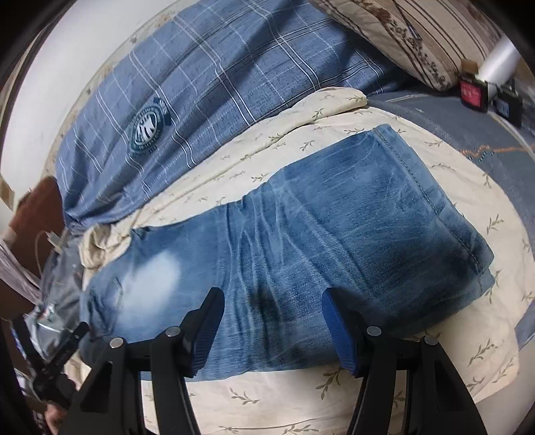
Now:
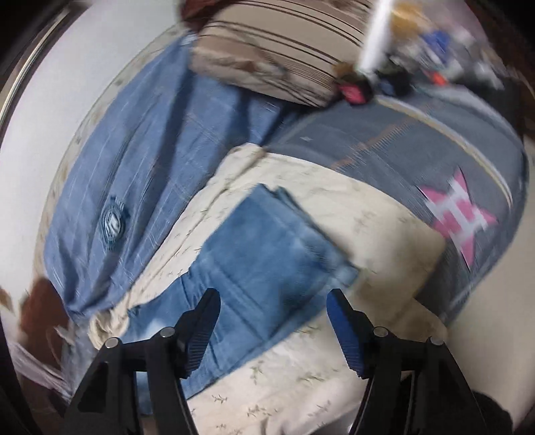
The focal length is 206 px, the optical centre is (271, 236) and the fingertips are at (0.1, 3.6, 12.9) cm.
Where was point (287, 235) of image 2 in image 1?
[418, 198]
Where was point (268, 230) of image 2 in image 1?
[393, 182]
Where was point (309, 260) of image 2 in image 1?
[451, 244]
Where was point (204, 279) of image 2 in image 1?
[272, 216]
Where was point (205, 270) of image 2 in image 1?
[277, 204]
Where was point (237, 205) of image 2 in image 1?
[344, 138]
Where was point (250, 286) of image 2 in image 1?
[359, 247]
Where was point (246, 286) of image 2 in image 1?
[352, 244]
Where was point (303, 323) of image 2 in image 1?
[431, 325]
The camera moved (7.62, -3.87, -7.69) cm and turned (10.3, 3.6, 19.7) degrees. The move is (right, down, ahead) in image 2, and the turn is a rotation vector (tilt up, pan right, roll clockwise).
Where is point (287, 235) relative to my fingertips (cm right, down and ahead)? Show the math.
Match in image 1: (418, 198)
Lens distortion: too large to triangulate
Depth by eye ≈ 21.6 cm
Right of the camera = (x - centre x) * depth / focal length = (287 - 271) * 21.6 / 206 = 1.7 cm
Down from the camera = (y - centre y) * depth / focal length = (235 - 236) * 21.6 / 206 = -0.1 cm
From the fingertips = (right, down, depth) - fingertips = (1.7, -0.1, 21.6) - (0.1, 3.6, 12.9) = (1.6, -3.7, 8.7) cm
Between the fingers? no
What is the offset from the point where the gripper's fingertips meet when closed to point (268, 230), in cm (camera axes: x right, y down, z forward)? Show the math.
Match in image 1: (393, 182)
Lens distortion: too large to triangulate
Depth by eye ≈ 23.1 cm
Right of the camera = (x - centre x) * depth / focal length = (268 - 271) * 23.1 / 206 = -0.3 cm
Down from the camera = (y - centre y) * depth / focal length = (230 - 236) * 23.1 / 206 = -0.7 cm
From the fingertips = (right, down, depth) - fingertips = (-0.3, -0.7, 23.1) - (0.1, 3.6, 12.9) = (-0.4, -4.3, 10.2) cm
Between the fingers? no
